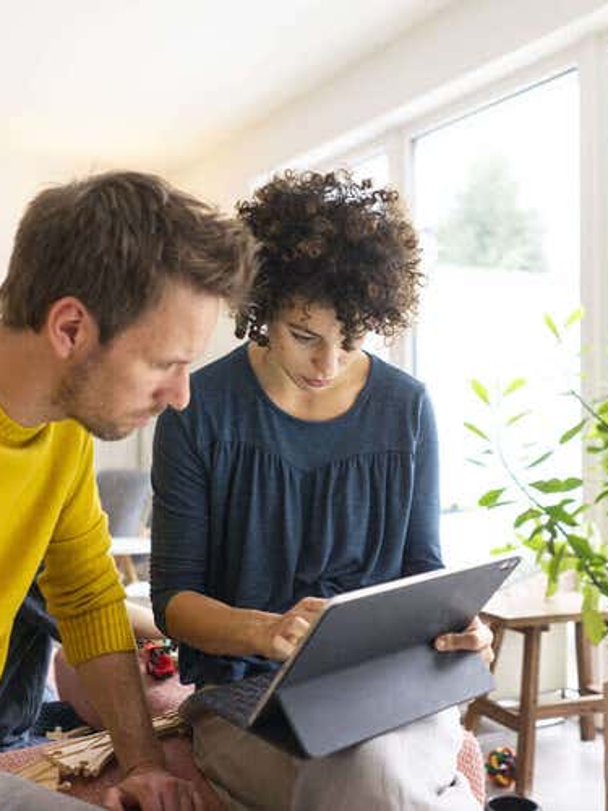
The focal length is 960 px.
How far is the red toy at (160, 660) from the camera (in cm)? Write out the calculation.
Edge pixels: (160, 640), (160, 681)
Physical size: about 8.2 cm
Size in the image = 681 - 640 = 41 px
Depth = focal length * physical size / size in the image = 960 * 8.2 / 41 = 192.0 cm
